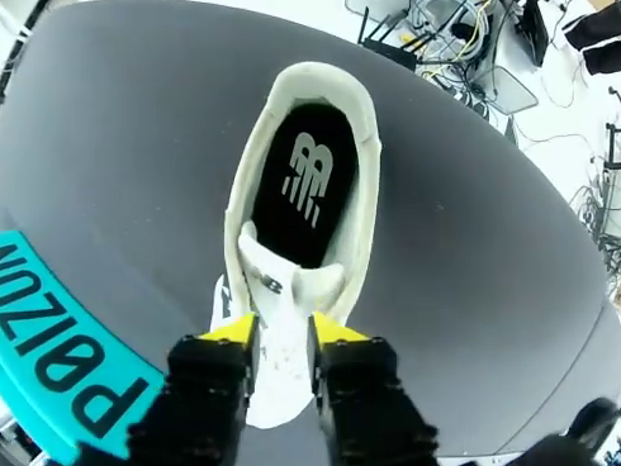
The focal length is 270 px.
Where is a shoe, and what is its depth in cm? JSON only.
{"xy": [302, 209], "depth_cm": 18.0}
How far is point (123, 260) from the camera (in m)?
0.252
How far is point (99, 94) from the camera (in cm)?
23.8
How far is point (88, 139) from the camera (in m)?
0.245
